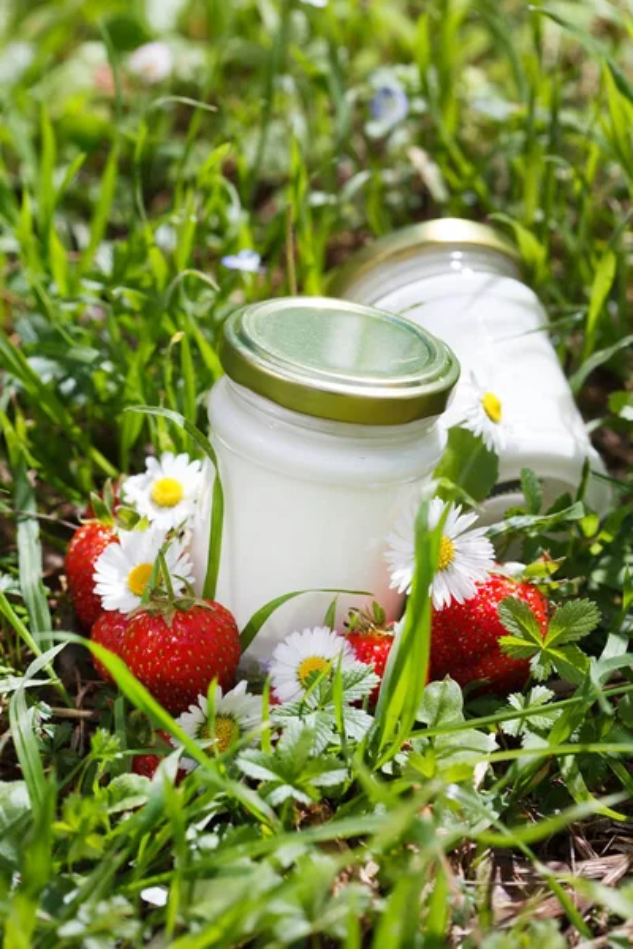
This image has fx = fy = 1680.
the glass jar at 317,453 est. width	2 inches
the green leaf at 410,646 camera distance	16 inches
approx. length of the glass jar at 317,453	4 inches
